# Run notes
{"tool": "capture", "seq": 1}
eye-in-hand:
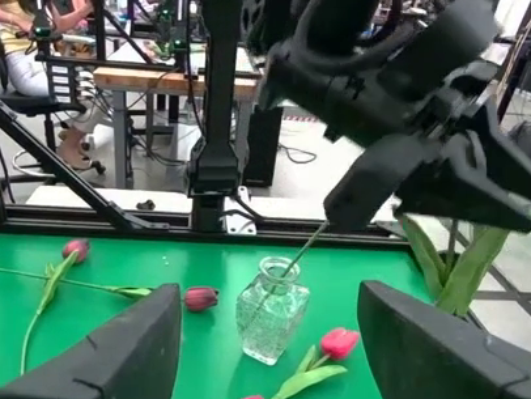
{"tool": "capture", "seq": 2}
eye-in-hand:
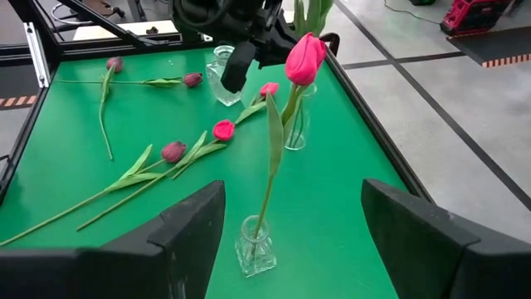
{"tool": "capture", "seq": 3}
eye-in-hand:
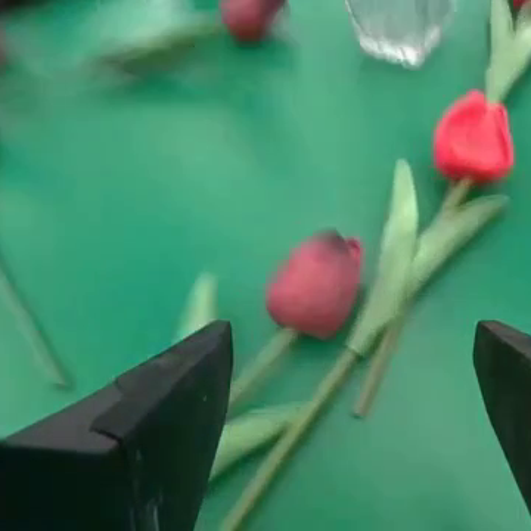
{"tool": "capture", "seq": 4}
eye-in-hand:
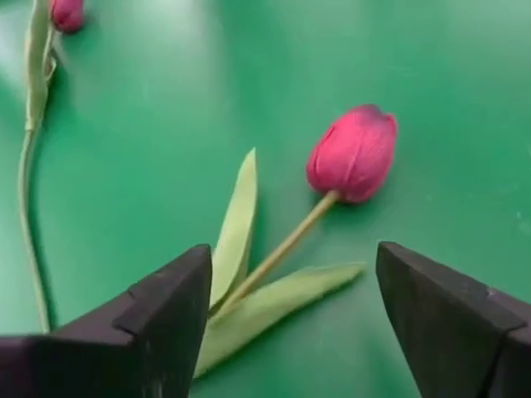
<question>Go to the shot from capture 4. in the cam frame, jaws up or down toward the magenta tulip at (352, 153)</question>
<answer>Nudge it up.</answer>
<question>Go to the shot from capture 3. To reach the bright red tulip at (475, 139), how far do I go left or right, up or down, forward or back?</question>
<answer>6.7 centimeters right, 3.1 centimeters up and 13.5 centimeters forward from the fingertips.</answer>
